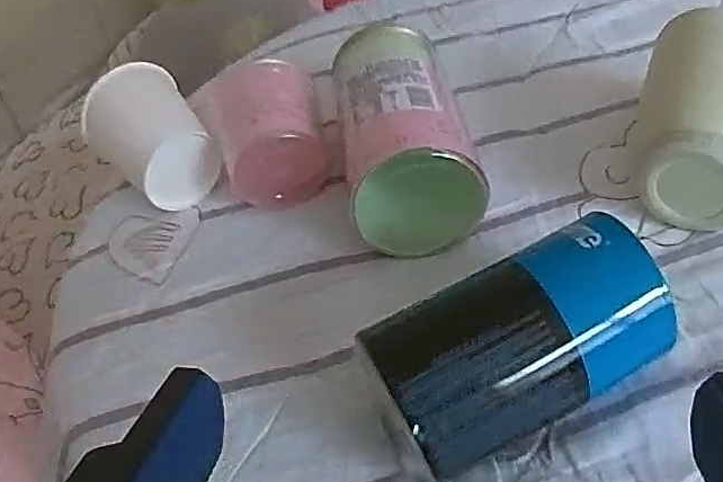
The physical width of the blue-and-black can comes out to 6.0 centimetres.
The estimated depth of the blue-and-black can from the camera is 23.1 centimetres.
